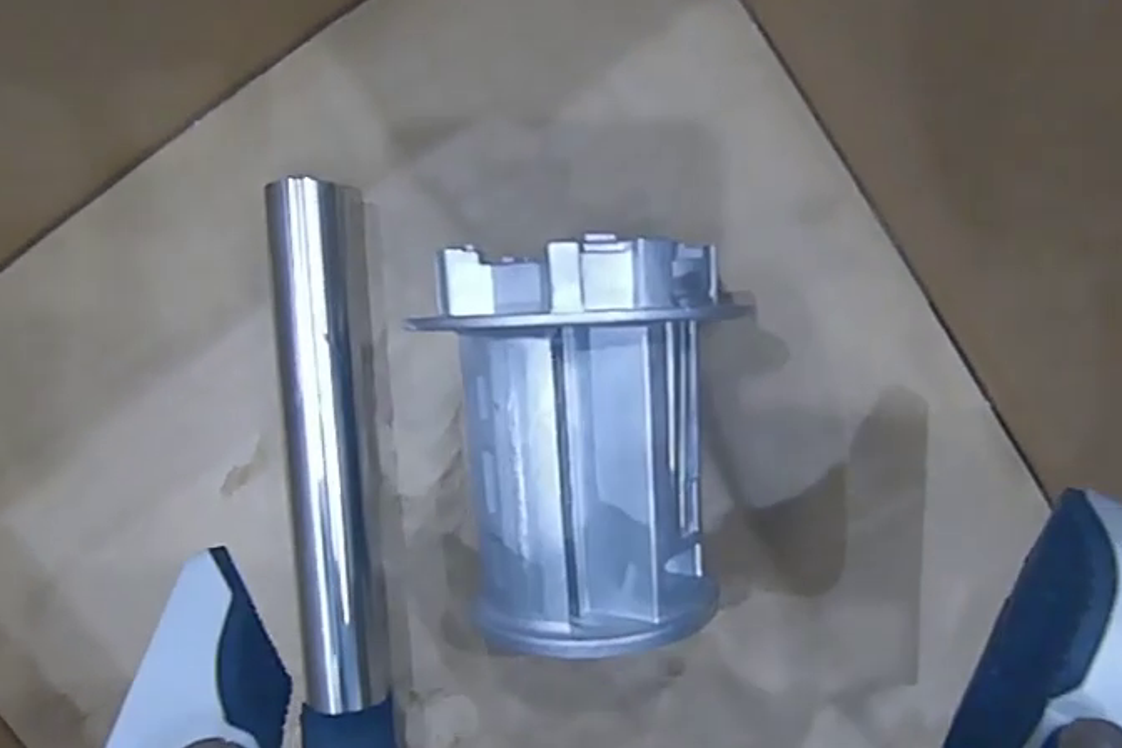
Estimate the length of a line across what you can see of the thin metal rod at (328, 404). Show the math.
Physical span ≈ 10.3 cm
Endpoints: (312, 178), (350, 711)
Span in the image = √((350 - 312)² + (711 - 178)²) = 534 px
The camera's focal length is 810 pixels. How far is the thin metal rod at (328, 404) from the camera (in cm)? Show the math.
Distance = focal length · physical span / span in the image = 810 · 10.3 / 534 = 15.6 cm
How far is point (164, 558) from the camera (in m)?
0.174
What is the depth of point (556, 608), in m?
0.130
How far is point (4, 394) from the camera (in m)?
0.169
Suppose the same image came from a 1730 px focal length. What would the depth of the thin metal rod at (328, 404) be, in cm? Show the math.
Distance = focal length · physical span / span in the image = 1730 · 10.3 / 534 = 33.4 cm
